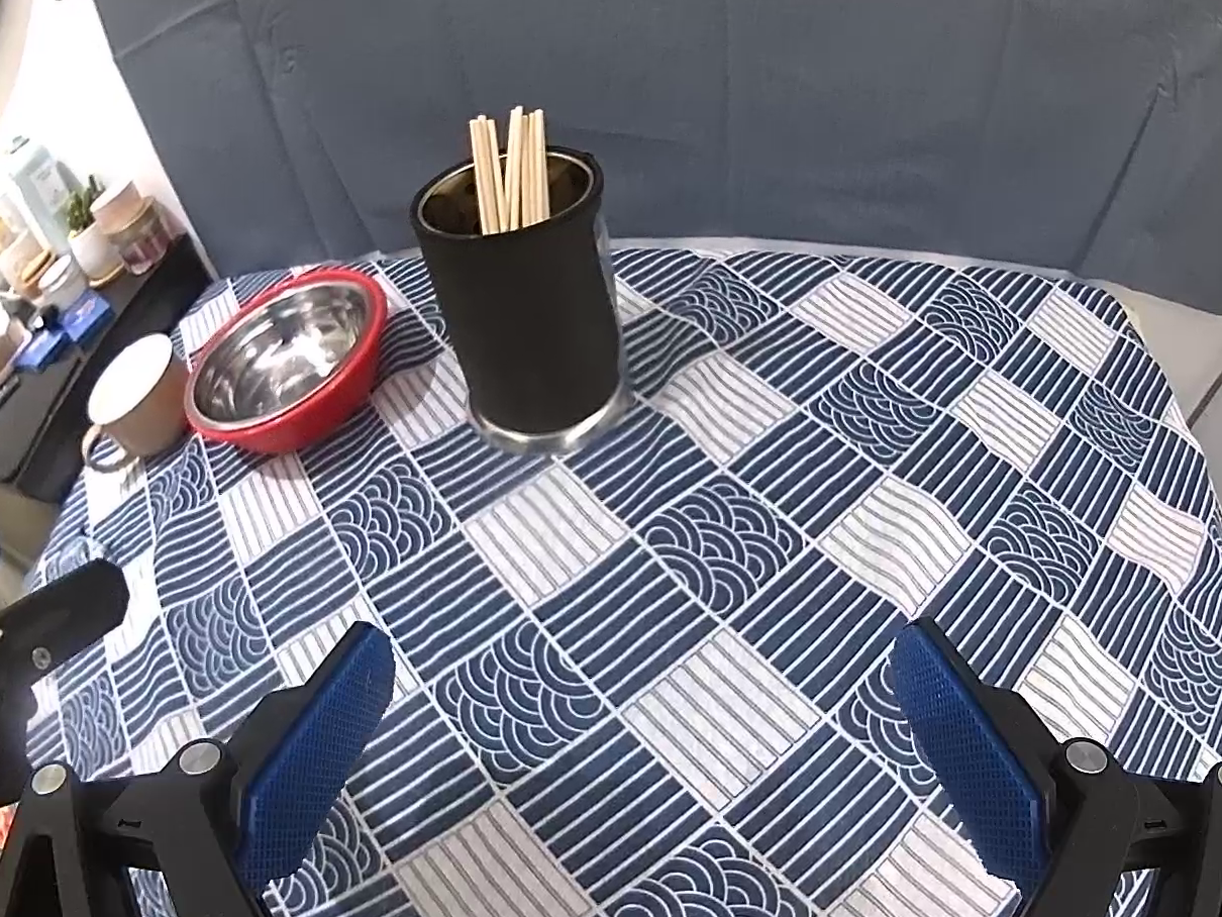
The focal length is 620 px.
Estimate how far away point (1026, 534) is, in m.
0.34
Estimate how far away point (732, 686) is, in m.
0.30
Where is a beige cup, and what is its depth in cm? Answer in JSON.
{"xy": [139, 398], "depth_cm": 38.0}
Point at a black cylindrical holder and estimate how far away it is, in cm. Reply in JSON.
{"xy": [526, 302], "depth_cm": 31.7}
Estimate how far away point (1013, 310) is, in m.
0.45
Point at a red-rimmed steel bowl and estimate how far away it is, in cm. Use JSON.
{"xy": [291, 367], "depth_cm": 44.9}
